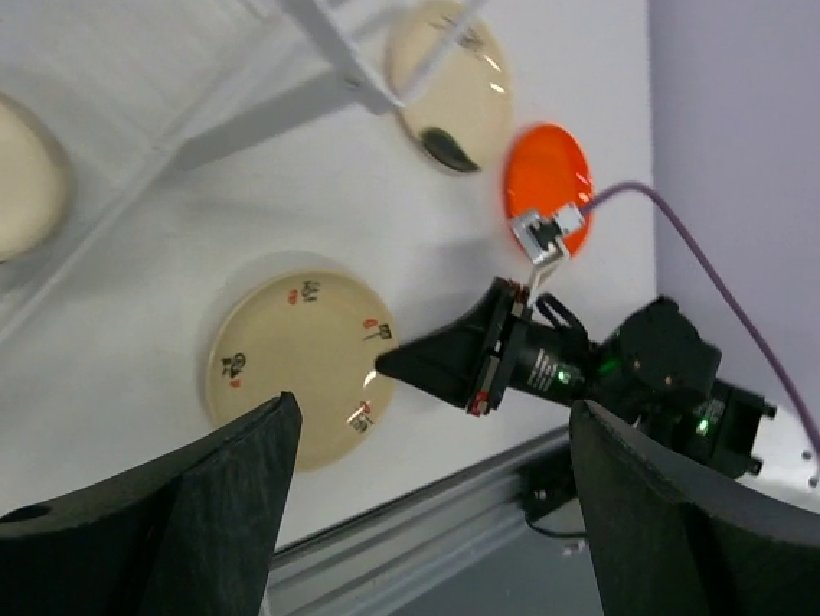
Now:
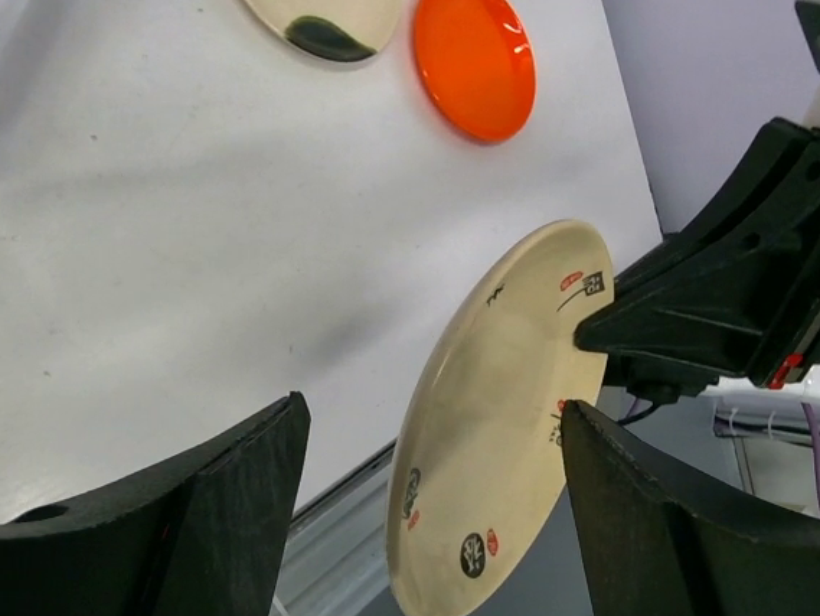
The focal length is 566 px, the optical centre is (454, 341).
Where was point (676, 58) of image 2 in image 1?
[702, 235]
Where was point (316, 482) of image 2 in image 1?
[332, 513]
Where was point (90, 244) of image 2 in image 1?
[228, 257]
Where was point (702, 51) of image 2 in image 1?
[725, 236]
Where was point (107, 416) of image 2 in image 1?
[192, 402]
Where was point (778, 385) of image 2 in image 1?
moved
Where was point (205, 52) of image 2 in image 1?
[356, 134]
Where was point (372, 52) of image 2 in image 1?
[475, 168]
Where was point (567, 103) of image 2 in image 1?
[608, 247]
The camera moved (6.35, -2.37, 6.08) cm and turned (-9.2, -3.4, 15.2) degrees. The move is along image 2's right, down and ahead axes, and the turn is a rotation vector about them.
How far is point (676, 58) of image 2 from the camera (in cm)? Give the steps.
In image 1: (702, 235)
Lens distortion: small
Without the rotation = (702, 235) rotated by (9.2, 3.4, -15.2) degrees = (705, 61)
Parallax in x = 705 − 676 = 29 px
Pixels from centre = 705 − 454 = 251 px
Depth = (focal length × move right − pixels from centre × move ahead) ÷ parallax = (566 × 6.35 − 251 × 6.08) ÷ 29 = (3594.1 − 1526.08) ÷ 29 = 2068.02 ÷ 29 = 71.3 cm
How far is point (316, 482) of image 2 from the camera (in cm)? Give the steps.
In image 1: (332, 513)
Lens distortion: small
Without the rotation = (332, 513) rotated by (9.2, 3.4, -15.2) degrees = (406, 438)
Parallax in x = 406 − 316 = 90 px
Pixels from centre = 406 − 454 = -48 px
Depth = (focal length × move right − pixels from centre × move ahead) ÷ parallax = (566 × 6.35 − (-48) × 6.08) ÷ 90 = (3594.1 − (-291.84)) ÷ 90 = 3885.94 ÷ 90 = 43.2 cm
